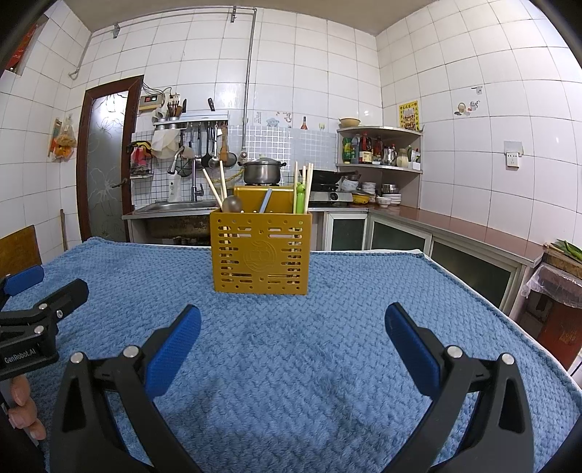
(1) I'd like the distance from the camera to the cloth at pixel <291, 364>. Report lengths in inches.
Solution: 8.2 in
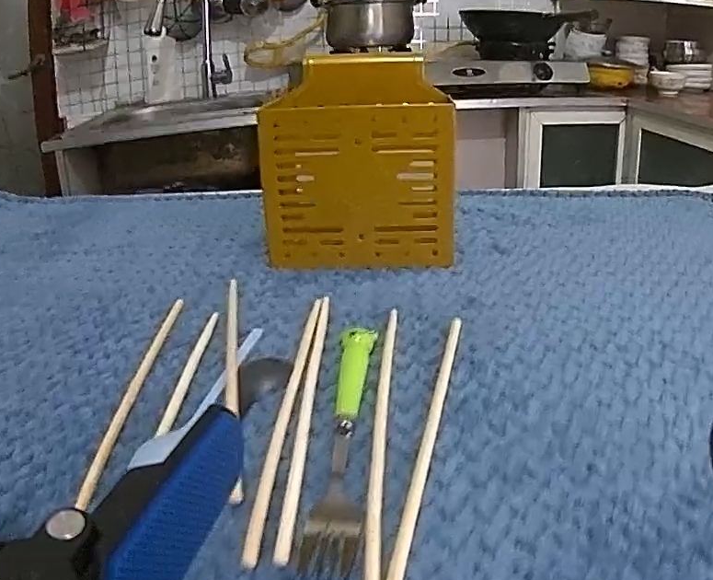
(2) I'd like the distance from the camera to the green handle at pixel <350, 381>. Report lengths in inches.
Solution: 12.0 in
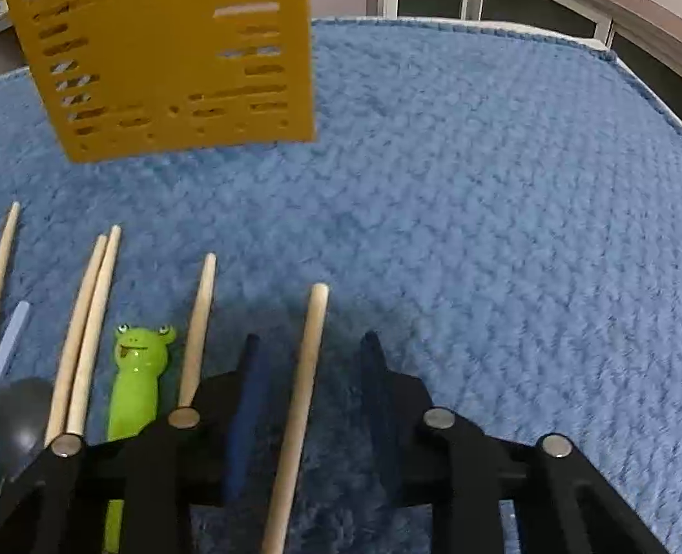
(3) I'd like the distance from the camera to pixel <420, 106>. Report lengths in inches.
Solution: 9.0 in
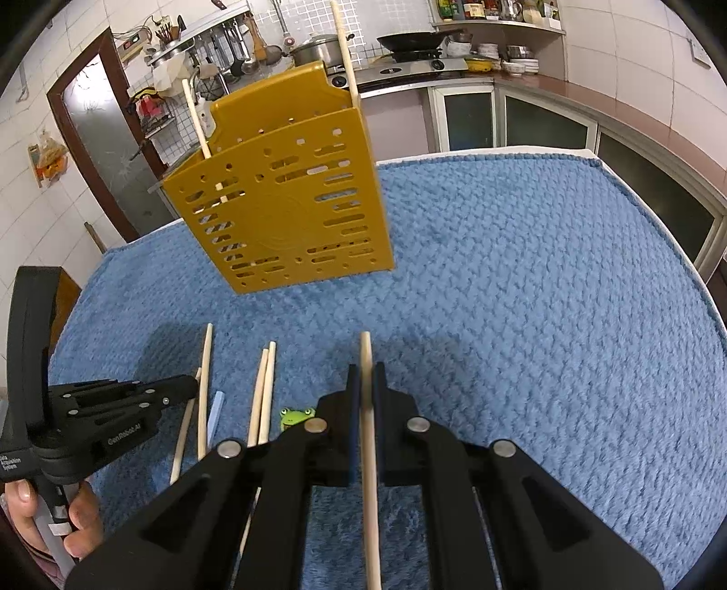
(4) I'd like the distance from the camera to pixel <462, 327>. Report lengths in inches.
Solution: 7.1 in
